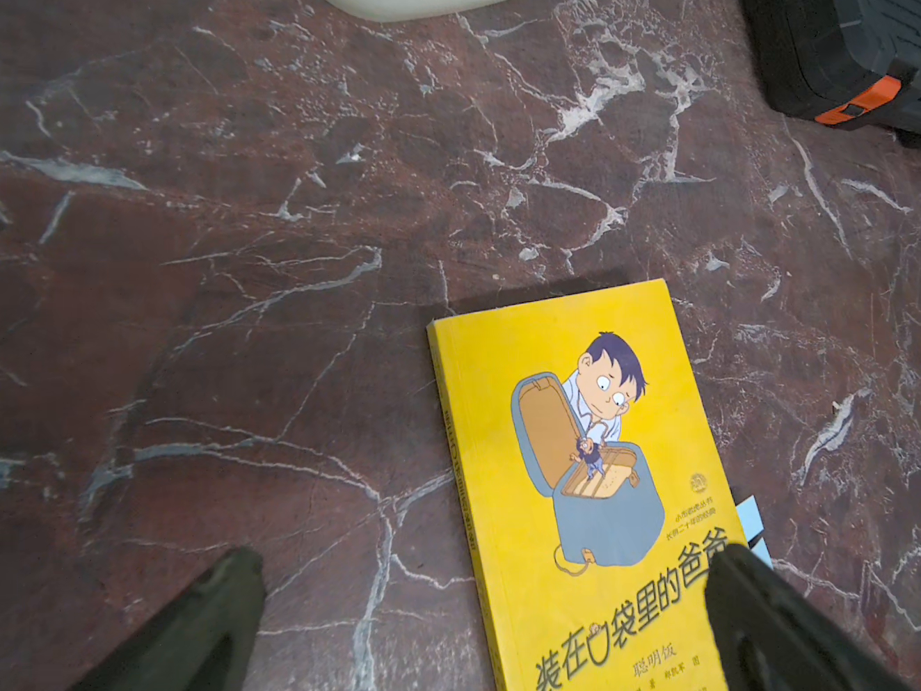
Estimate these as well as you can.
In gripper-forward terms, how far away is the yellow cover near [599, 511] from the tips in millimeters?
approx. 100 mm
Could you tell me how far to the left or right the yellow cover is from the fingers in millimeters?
right 57 mm
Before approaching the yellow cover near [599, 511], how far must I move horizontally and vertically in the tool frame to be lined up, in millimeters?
right 57 mm, down 104 mm
